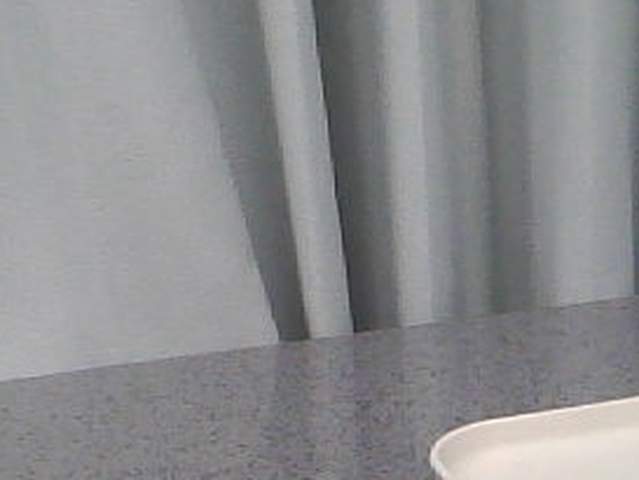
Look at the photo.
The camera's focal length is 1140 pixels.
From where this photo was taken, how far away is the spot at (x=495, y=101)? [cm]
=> around 69 centimeters
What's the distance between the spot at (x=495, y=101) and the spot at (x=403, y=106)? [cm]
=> around 7 centimeters
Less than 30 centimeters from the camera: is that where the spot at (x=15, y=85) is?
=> no
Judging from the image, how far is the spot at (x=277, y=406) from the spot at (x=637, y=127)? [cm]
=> around 30 centimeters
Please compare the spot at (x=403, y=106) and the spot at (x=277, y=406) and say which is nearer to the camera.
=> the spot at (x=277, y=406)
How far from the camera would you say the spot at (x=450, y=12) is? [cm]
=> around 66 centimeters
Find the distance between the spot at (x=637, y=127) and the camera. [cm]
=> around 69 centimeters
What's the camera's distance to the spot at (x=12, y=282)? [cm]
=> around 62 centimeters
